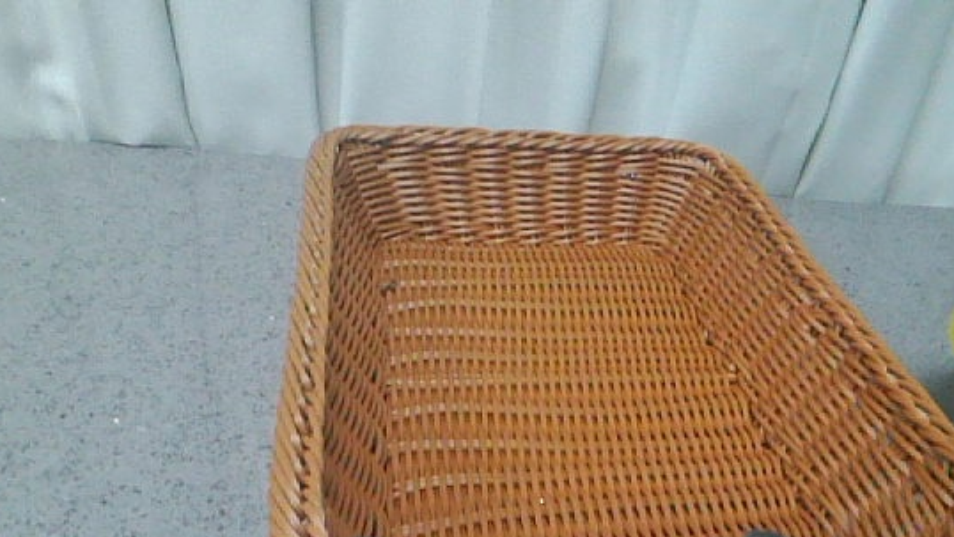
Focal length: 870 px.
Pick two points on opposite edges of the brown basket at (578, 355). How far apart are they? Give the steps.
Physical span: about 24.2 cm
Opposite edges: (283, 389), (939, 406)
Span in the image = sqrt((939 - 283)^2 + (406 - 389)^2) = 656 px
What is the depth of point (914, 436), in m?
0.33
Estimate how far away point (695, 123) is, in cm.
60.5
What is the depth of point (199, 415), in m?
0.38
